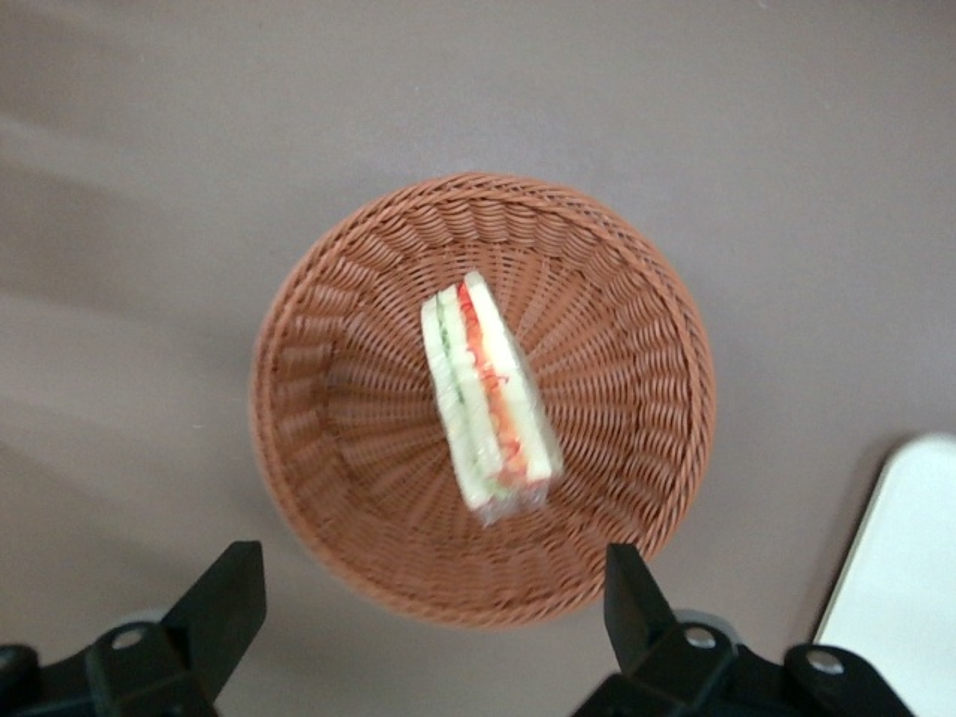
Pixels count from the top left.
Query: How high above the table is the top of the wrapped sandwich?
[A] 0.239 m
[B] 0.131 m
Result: B
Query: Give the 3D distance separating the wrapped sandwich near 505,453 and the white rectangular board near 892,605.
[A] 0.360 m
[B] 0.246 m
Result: A
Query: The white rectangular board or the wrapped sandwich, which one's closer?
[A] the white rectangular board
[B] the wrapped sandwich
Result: B
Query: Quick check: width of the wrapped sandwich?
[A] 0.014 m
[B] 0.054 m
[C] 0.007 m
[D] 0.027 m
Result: B
